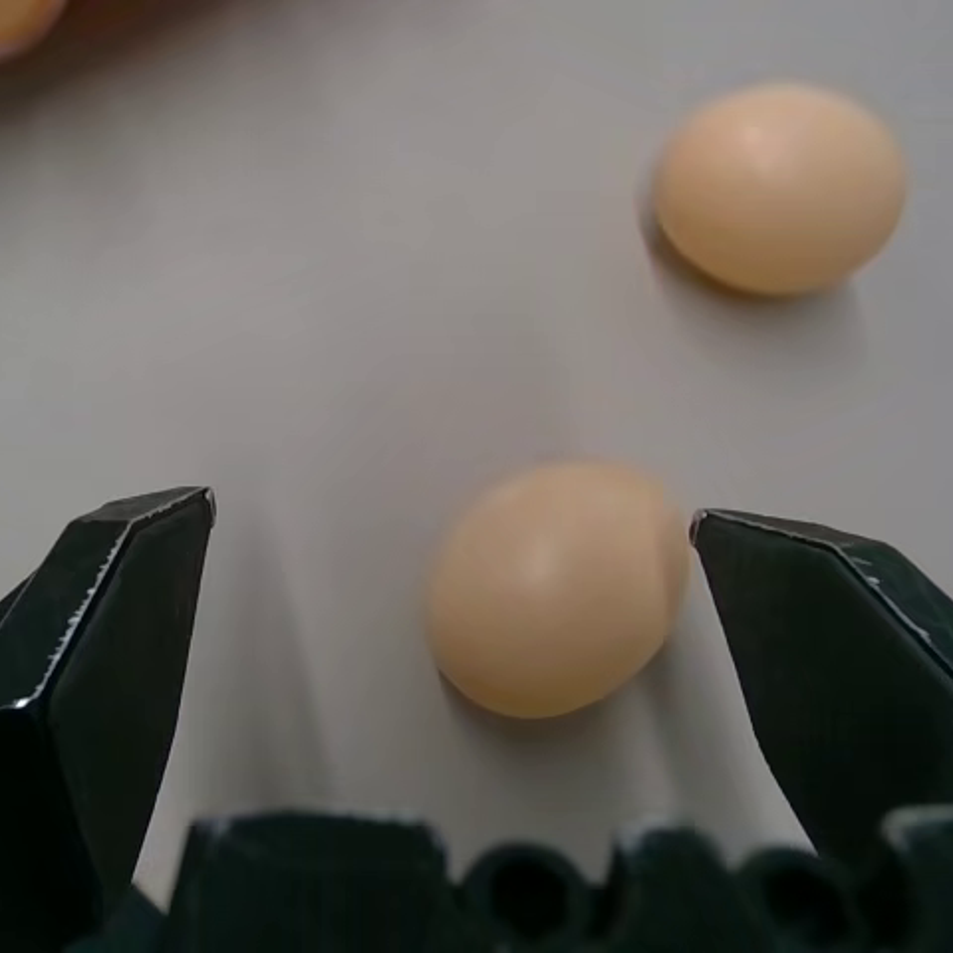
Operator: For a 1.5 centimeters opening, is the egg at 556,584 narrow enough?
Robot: No.
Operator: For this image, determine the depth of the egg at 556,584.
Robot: 10.7 centimeters from the camera.
